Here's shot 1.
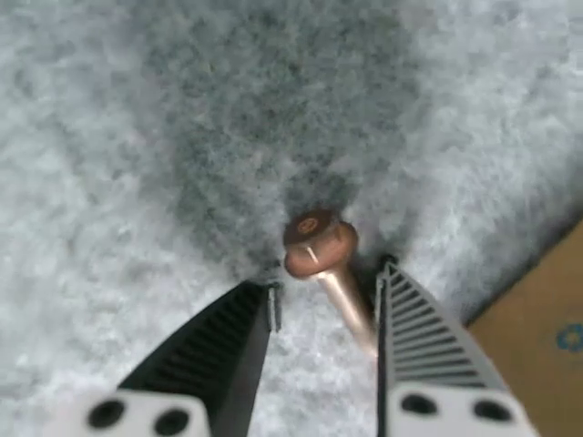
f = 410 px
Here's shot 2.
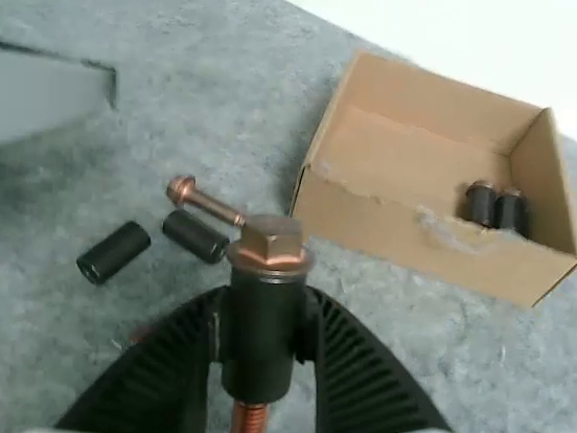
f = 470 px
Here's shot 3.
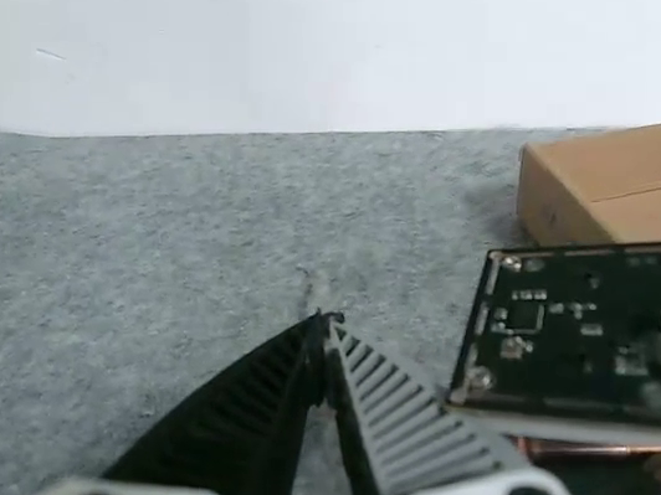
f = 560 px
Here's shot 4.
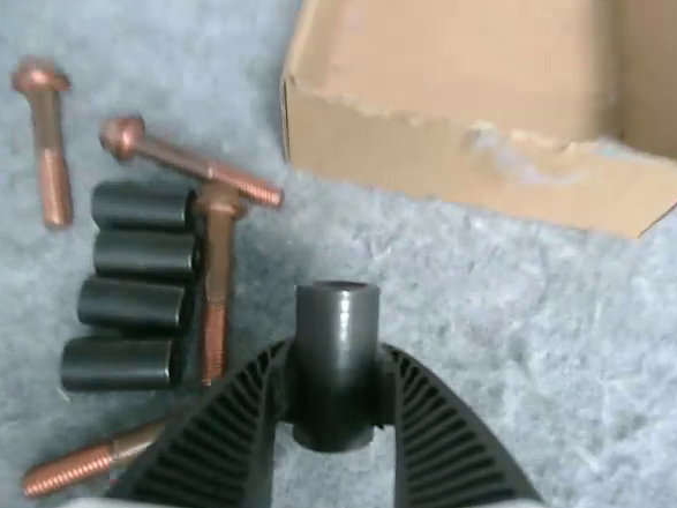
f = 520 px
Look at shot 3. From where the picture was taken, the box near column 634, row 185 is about 0.340 m away.
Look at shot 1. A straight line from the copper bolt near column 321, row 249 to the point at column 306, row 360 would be 0.038 m long.
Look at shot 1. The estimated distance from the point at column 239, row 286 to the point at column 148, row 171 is 0.037 m.
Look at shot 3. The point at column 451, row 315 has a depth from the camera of 0.278 m.
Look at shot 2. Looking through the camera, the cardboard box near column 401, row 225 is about 0.254 m away.
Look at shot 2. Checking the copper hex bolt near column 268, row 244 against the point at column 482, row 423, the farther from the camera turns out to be the point at column 482, row 423.
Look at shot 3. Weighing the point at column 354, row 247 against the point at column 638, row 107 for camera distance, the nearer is the point at column 354, row 247.
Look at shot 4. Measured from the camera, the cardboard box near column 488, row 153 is 0.189 m away.
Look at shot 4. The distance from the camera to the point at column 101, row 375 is 0.172 m.
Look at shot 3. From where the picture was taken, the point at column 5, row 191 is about 0.410 m away.
